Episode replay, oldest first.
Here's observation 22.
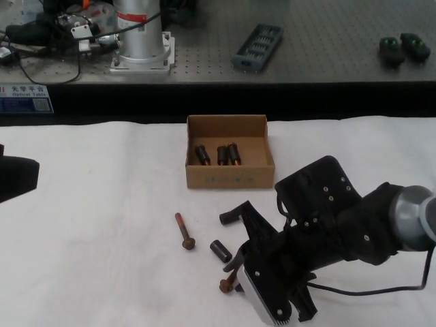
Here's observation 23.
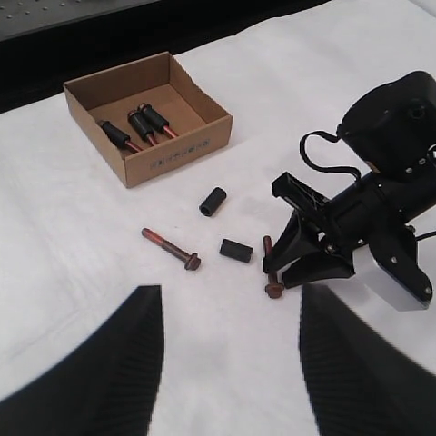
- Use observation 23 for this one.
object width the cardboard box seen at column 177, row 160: 16.1 cm
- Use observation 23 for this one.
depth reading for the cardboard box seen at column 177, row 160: 55.2 cm
